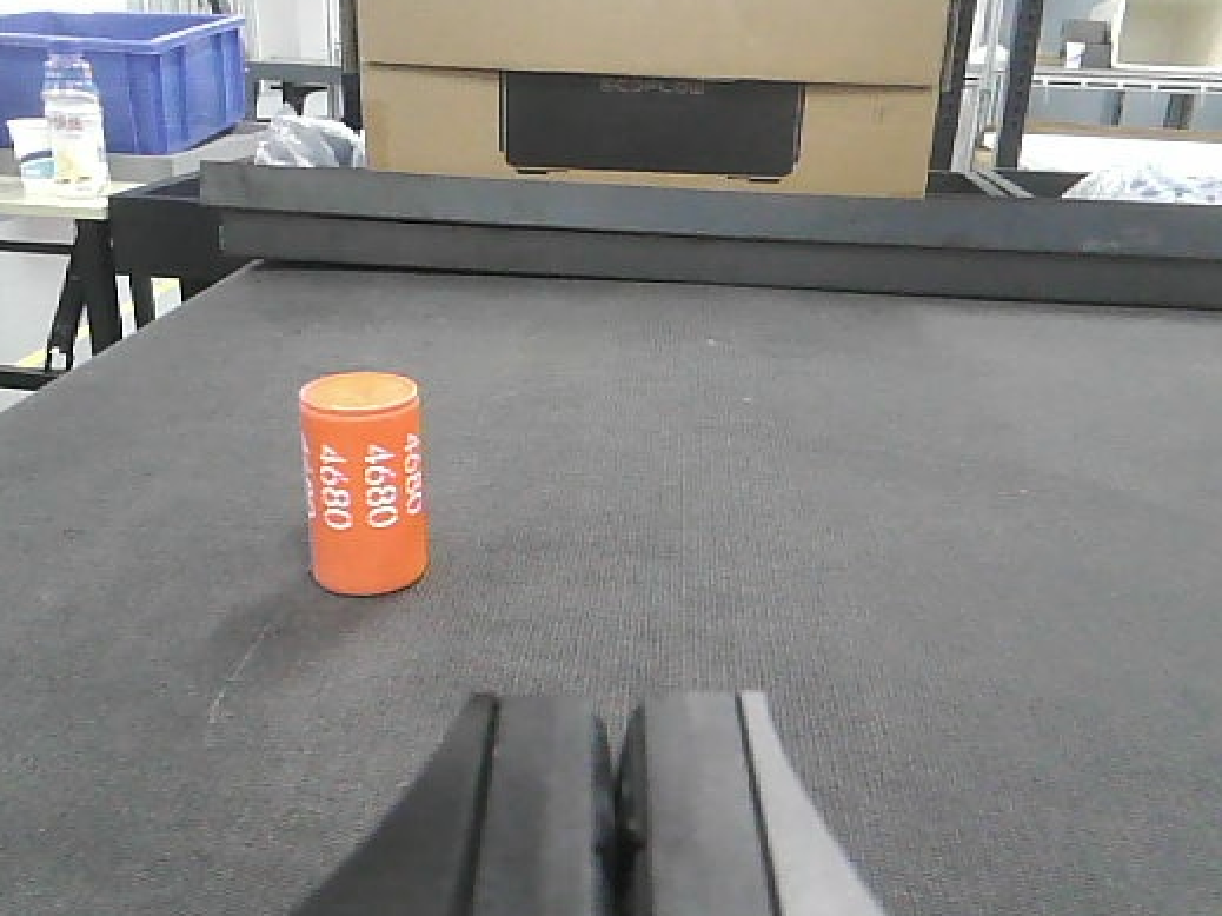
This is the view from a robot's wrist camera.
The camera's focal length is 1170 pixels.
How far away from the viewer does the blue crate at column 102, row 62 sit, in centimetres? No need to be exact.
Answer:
149 cm
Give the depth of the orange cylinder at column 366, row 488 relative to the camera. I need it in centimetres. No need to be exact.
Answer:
45 cm
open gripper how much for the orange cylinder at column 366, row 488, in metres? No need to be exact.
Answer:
0.05 m
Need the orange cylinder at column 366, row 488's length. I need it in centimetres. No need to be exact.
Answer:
9 cm
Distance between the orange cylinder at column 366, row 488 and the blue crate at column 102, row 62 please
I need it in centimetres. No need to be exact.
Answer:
128 cm
